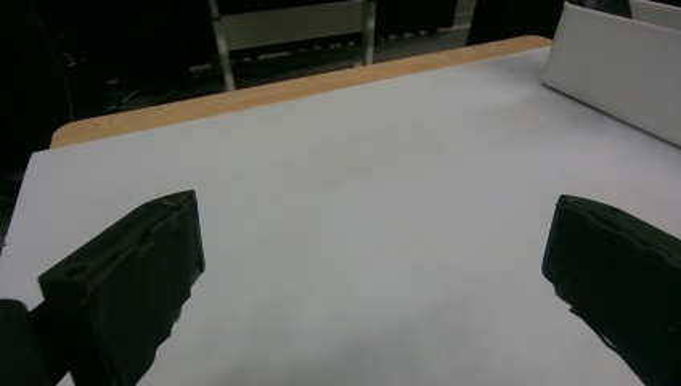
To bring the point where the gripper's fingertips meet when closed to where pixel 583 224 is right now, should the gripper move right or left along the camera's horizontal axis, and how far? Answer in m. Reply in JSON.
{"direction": "right", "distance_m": 0.048}

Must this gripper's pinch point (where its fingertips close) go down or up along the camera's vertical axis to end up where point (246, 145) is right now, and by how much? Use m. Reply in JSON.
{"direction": "up", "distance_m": 0.054}

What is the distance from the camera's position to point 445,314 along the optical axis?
0.21 meters

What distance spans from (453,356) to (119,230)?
0.18 m

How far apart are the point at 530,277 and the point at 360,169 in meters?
0.16

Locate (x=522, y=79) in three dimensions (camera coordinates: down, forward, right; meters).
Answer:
(-0.151, 0.460, 0.242)

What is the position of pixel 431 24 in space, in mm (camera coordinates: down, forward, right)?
(-1215, 2506, 654)

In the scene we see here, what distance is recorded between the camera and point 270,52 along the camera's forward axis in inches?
83.03

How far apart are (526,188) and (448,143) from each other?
0.08 m

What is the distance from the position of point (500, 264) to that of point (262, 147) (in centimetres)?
23.0

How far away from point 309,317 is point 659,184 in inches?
12.60

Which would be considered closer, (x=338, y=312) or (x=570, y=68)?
(x=338, y=312)

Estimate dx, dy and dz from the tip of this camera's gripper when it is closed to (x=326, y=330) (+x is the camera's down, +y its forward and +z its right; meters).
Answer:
(0.071, 0.086, -0.017)

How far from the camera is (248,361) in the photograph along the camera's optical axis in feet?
0.61

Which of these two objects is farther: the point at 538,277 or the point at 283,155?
the point at 283,155

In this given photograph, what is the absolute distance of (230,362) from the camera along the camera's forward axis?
0.609 ft

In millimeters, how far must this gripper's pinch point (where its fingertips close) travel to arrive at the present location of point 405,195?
179

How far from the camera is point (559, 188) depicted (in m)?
0.29

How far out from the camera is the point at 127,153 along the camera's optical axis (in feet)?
1.07

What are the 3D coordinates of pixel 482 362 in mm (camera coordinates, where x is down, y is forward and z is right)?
(91, 186, 76)

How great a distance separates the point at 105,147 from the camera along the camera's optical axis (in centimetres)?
33.6

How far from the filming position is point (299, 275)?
0.746ft

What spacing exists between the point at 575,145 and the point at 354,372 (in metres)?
0.31

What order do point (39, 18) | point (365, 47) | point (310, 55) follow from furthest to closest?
point (310, 55) → point (365, 47) → point (39, 18)

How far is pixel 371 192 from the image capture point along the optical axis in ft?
0.95

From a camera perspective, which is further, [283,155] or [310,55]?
[310,55]

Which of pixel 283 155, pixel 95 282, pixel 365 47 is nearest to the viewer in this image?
pixel 95 282
